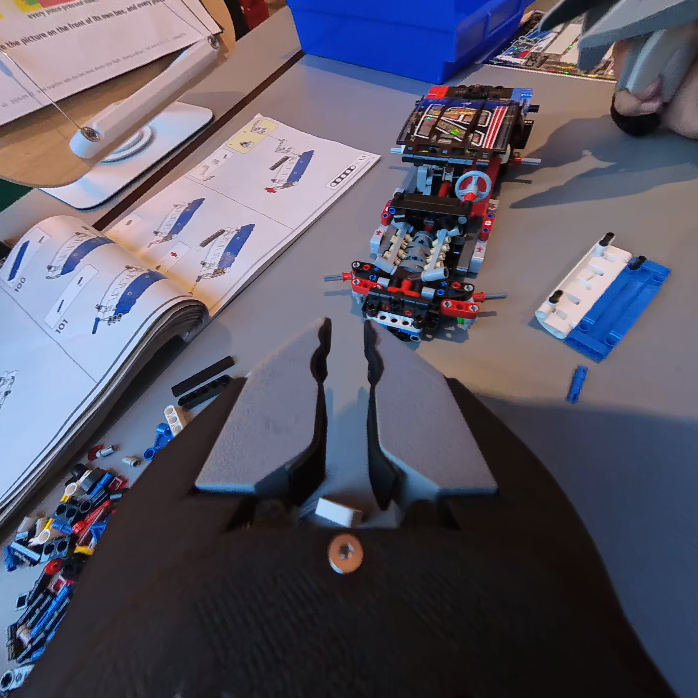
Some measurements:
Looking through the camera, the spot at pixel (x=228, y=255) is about twenty-seven centimetres away.
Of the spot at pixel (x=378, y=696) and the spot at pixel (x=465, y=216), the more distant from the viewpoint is the spot at pixel (x=465, y=216).
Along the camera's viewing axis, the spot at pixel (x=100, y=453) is twenty centimetres out.
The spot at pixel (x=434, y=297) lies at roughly twenty centimetres from the camera.
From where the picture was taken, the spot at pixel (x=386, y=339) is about eleven centimetres away.
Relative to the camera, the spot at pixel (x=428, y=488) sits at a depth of six centimetres.
